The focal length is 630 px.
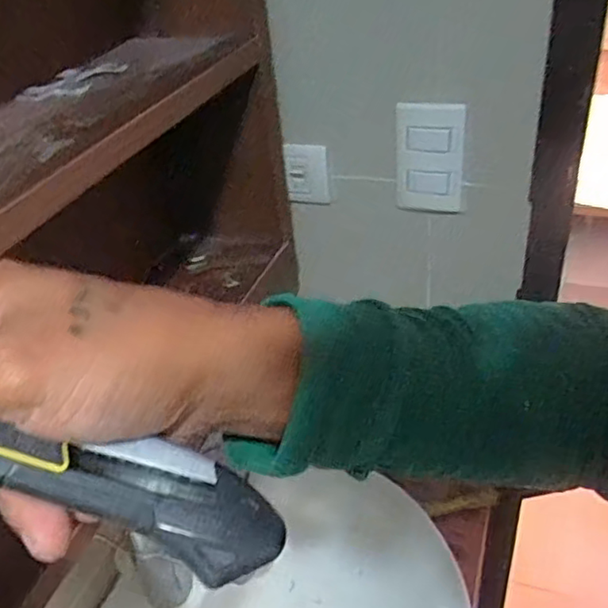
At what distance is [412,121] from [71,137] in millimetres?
332

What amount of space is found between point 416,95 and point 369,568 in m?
0.79

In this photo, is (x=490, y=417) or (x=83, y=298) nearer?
(x=83, y=298)

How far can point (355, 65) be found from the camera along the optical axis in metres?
1.06

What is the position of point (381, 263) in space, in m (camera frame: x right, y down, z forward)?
(0.089, -0.047, 0.717)

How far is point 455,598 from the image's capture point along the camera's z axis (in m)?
0.71

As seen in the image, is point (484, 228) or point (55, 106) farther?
point (484, 228)

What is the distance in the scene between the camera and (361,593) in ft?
2.50

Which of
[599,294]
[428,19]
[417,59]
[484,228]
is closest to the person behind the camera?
[484,228]

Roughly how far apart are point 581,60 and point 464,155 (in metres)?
0.19

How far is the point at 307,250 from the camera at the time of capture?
0.73 metres

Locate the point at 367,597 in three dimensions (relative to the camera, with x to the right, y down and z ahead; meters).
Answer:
(0.077, 0.355, 0.757)

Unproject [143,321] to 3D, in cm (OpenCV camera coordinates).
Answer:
(-5.6, 0.6, 21.9)

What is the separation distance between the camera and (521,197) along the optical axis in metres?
0.60

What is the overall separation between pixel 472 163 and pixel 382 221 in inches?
4.52

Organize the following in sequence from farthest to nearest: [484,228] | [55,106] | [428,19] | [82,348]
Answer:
[428,19]
[484,228]
[55,106]
[82,348]

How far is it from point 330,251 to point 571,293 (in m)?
1.47

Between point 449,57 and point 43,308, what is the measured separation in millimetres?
926

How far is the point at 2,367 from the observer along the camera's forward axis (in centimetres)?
19.2

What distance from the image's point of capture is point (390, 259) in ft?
2.33

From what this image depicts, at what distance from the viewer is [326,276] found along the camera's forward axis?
748mm

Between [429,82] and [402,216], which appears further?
[429,82]

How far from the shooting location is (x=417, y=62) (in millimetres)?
1016
